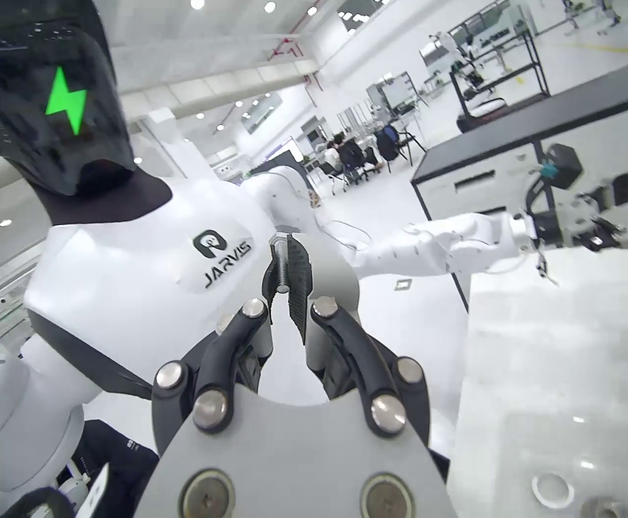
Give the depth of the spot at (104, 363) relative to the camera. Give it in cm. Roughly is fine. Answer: It's about 21 cm away.
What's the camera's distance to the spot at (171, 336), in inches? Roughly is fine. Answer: Close to 9 in.
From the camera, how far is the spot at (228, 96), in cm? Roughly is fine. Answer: 480 cm from the camera.
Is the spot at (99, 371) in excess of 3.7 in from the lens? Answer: yes
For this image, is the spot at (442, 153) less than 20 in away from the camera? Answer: no
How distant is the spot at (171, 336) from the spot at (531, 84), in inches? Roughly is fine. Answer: My estimate is 182 in.
